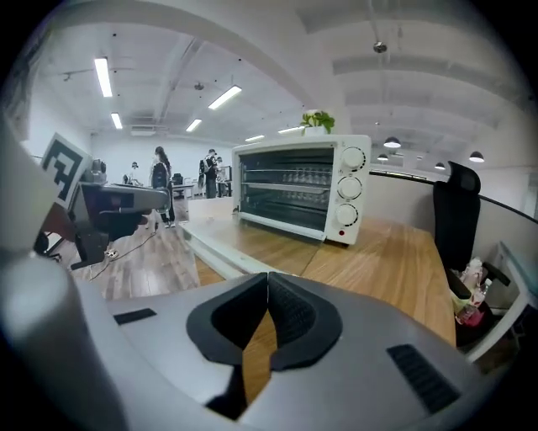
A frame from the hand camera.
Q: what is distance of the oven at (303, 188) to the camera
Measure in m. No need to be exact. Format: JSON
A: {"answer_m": 0.34}
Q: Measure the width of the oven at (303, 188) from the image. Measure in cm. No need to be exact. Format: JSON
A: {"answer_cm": 26}
